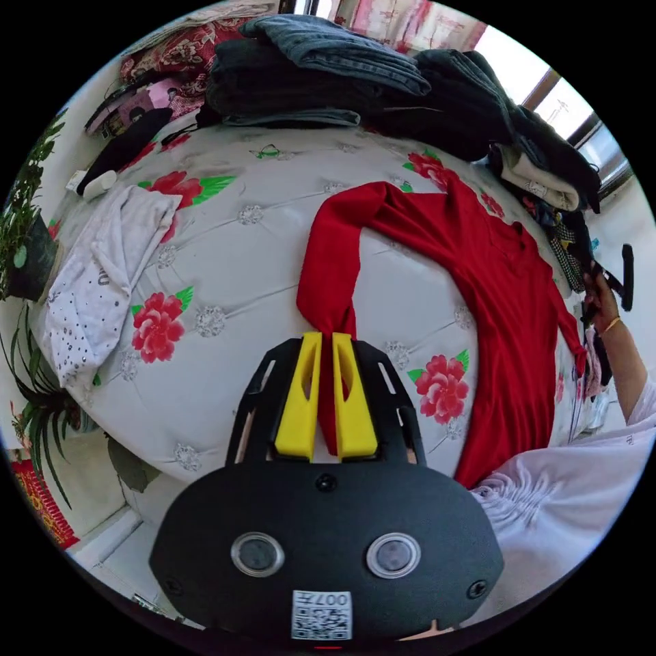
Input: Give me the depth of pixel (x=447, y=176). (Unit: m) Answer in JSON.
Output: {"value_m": 0.305}
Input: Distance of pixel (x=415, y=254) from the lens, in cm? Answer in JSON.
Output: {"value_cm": 24.1}
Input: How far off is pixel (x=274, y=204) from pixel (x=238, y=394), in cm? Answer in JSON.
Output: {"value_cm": 24.5}
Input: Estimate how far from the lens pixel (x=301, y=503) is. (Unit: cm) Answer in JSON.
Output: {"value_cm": 4.0}
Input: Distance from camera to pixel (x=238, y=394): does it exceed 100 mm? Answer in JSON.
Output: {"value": true}
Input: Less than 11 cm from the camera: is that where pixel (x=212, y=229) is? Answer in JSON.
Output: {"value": false}
